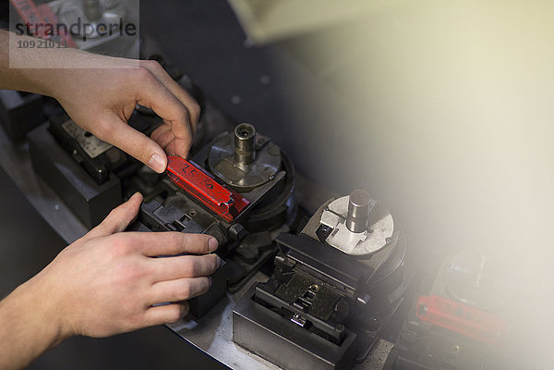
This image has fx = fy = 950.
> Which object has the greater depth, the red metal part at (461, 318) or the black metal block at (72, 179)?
The black metal block is deeper.
